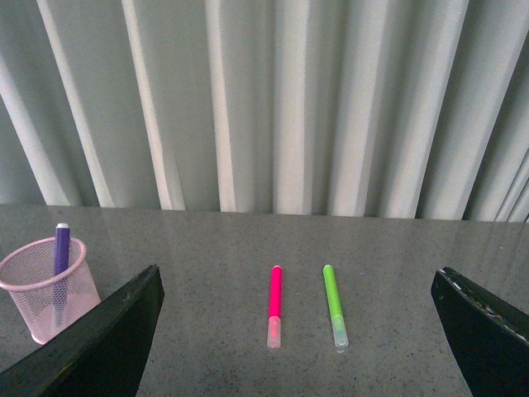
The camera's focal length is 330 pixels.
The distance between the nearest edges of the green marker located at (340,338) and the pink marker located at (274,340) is 6.1cm.
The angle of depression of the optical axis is 28°.
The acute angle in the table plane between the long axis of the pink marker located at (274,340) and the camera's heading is 3°.
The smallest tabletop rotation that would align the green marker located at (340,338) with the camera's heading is 2°.
